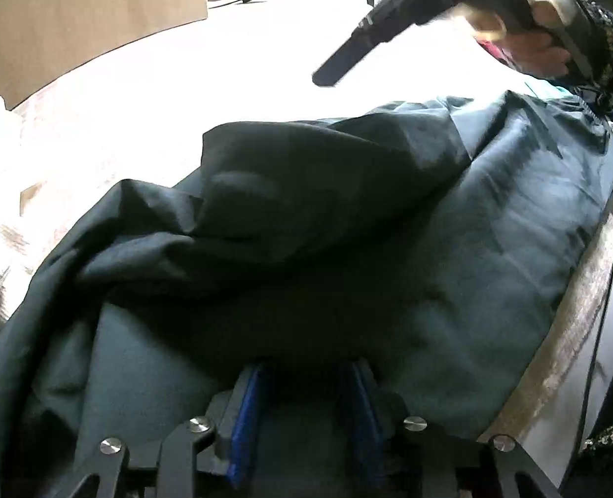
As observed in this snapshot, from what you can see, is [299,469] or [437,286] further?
[437,286]

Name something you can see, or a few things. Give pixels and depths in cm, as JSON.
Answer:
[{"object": "dark green garment", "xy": [312, 249], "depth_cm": 12.9}]

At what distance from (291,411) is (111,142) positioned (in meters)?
0.23

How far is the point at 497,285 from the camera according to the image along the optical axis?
0.14 metres

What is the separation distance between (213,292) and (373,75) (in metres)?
0.27

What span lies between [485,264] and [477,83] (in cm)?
31.3

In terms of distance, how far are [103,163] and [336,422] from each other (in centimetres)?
23.0

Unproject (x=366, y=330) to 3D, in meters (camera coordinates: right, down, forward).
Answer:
(0.026, 0.035, 0.126)

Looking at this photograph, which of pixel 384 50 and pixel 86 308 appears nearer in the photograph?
pixel 86 308

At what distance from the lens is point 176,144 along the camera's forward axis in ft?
0.66

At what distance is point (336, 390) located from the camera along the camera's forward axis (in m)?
0.12

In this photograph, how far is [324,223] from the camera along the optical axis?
12.9cm

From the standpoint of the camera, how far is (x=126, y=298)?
0.12m

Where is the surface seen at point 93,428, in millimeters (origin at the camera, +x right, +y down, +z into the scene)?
(-87, 69, 83)

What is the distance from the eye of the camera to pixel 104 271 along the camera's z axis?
116 mm

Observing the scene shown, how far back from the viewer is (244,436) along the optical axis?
0.07 metres

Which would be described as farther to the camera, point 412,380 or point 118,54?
point 118,54

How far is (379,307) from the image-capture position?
13.0cm
